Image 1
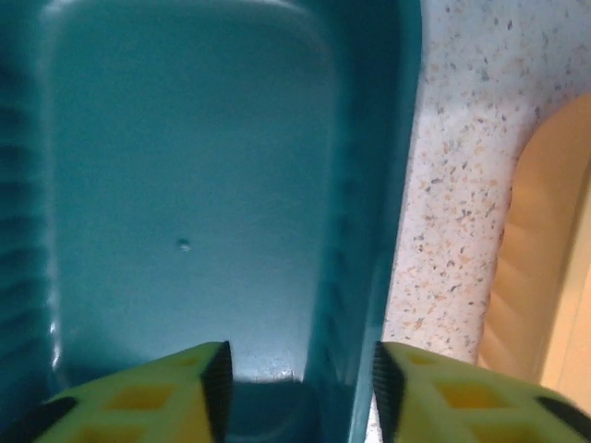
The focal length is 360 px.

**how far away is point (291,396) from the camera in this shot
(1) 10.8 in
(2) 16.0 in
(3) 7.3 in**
3

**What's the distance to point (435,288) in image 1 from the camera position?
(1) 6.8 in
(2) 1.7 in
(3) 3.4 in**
1

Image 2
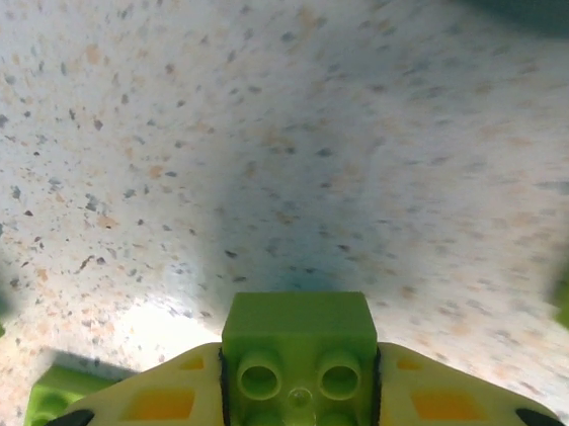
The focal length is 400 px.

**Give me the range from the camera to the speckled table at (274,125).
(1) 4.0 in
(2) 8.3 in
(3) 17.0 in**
1

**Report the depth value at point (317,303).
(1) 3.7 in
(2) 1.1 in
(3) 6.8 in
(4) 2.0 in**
1

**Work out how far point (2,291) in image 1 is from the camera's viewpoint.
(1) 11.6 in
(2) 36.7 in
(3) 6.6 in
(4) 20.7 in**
3

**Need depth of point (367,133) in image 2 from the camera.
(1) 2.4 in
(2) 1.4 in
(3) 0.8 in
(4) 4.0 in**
4

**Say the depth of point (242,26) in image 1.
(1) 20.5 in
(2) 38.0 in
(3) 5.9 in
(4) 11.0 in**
3

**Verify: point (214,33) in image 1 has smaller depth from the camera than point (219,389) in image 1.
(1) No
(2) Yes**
1

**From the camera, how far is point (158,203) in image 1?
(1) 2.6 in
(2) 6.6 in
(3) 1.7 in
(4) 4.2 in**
2

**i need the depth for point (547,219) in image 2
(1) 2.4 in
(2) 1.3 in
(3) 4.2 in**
3

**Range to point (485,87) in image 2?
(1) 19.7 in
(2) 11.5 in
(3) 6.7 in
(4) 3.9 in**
4

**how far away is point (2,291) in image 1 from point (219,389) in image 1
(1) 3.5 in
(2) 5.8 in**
2

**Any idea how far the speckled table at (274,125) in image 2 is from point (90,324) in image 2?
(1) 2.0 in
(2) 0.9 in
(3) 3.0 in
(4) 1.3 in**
3

